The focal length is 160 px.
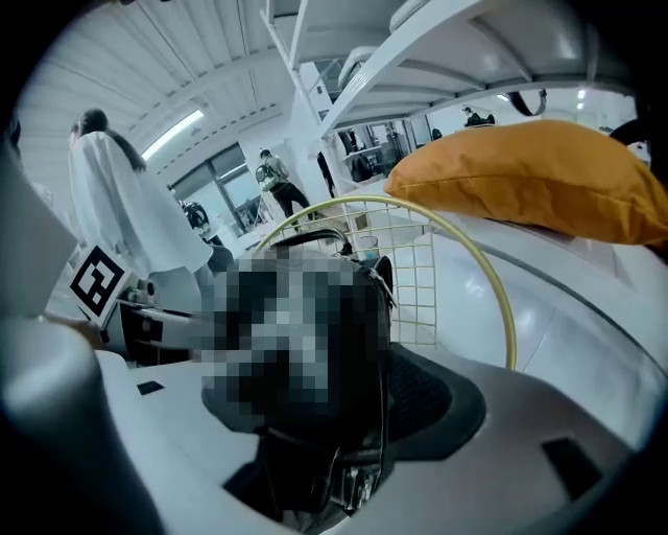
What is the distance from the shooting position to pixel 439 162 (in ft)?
0.533

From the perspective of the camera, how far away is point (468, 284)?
0.635 m

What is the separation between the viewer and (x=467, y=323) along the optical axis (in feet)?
1.672

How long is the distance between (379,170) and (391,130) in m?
2.135

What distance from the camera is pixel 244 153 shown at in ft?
9.113

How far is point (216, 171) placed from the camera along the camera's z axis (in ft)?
9.745

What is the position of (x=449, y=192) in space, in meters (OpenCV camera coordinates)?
(0.154, -0.099, 0.174)

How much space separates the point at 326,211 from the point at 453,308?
2.930 meters

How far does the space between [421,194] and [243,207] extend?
4.178 metres

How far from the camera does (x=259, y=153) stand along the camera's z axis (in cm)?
283.7

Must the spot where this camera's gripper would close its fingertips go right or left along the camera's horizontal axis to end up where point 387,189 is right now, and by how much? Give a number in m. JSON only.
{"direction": "right", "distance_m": 0.099}

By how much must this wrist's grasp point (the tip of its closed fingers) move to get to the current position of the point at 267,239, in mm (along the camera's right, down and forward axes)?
(-153, -117, 250)

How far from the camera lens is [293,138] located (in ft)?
9.388

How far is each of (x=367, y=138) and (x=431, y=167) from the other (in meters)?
4.794

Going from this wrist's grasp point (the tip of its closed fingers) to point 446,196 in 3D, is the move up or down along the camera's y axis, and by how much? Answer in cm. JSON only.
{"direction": "up", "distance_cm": 15.0}

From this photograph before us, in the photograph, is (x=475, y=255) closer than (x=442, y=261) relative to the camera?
Yes

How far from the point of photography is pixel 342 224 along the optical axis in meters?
2.185

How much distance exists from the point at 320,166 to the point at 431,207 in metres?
3.632

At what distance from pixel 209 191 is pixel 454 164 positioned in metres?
4.727

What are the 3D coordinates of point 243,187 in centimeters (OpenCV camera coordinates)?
(-218.4, -189.1, 324.5)

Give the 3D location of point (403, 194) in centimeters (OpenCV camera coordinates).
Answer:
(11.2, -11.8, 23.5)

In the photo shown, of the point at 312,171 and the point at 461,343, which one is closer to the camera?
the point at 461,343

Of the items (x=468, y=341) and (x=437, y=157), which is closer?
(x=437, y=157)

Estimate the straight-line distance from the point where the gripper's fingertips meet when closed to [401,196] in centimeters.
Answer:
24.6

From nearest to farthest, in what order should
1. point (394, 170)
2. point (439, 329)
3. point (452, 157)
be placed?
point (452, 157)
point (394, 170)
point (439, 329)

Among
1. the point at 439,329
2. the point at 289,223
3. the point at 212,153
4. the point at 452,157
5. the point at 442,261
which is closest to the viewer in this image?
the point at 452,157

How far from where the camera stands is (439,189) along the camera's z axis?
0.181m
